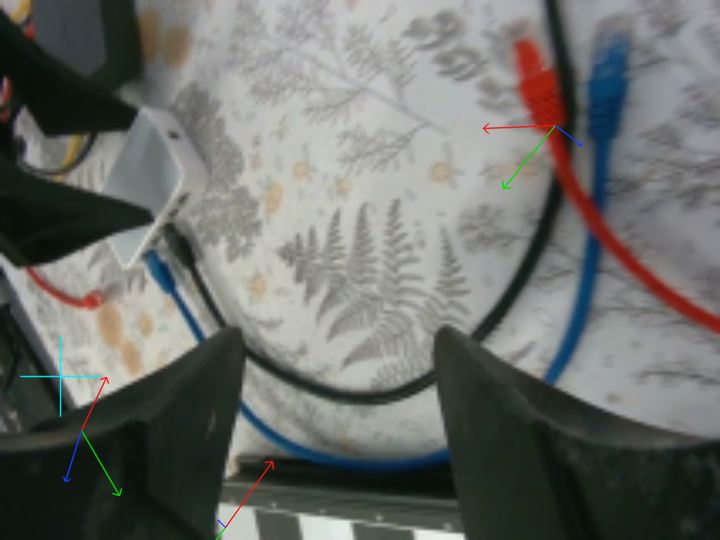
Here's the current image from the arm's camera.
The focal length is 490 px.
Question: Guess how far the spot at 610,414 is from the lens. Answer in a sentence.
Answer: Relative to the camera, the spot at 610,414 sits at a depth of 3.3 inches.

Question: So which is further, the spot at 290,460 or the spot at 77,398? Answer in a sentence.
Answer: Comparing the spot at 77,398 and the spot at 290,460, the more distant object is the spot at 77,398.

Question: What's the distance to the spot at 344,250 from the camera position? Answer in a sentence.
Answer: Relative to the camera, the spot at 344,250 sits at a depth of 10.8 inches.

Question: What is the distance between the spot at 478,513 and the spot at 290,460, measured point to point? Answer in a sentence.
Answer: In the real scene, the spot at 478,513 and the spot at 290,460 are separated by 8.9 inches, point to point.

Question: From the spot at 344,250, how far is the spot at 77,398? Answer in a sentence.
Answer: The spot at 344,250 and the spot at 77,398 sit about 14.2 inches from each other.

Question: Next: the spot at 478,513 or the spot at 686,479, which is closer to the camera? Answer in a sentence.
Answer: Between the spot at 478,513 and the spot at 686,479, the one closer to the camera is the spot at 686,479.

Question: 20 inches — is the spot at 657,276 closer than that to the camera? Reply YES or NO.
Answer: YES.

